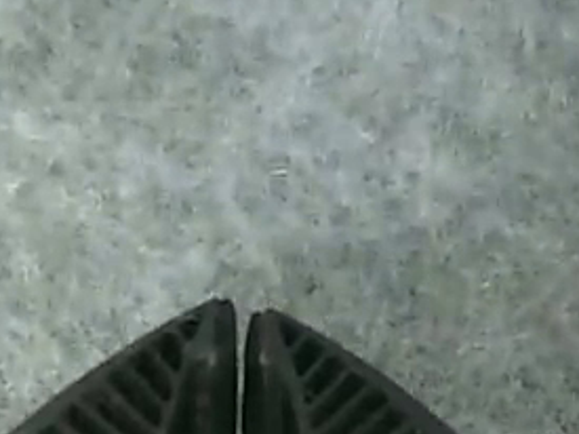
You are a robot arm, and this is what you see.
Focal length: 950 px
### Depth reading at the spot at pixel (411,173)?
around 16.2 cm

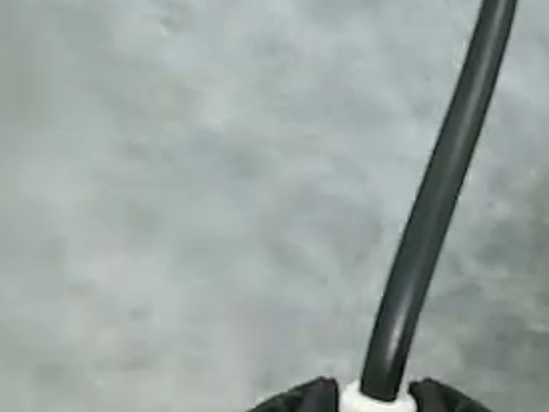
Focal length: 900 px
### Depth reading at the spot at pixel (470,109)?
around 15.5 cm

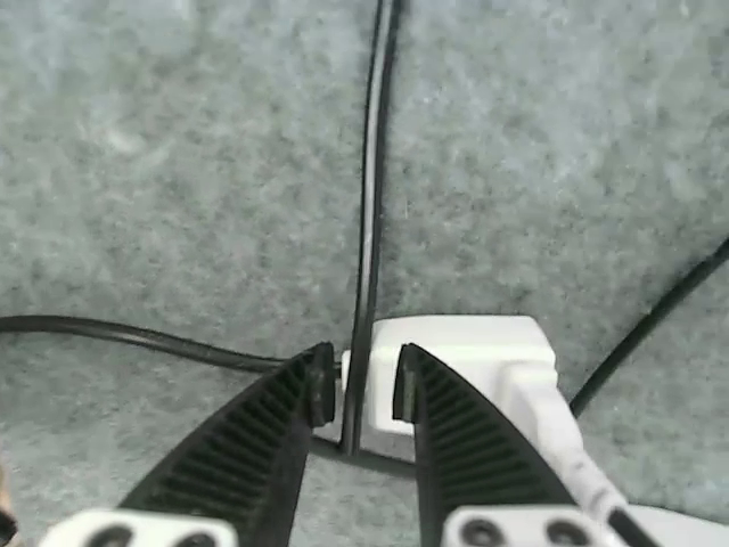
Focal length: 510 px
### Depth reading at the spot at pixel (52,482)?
around 17.8 cm

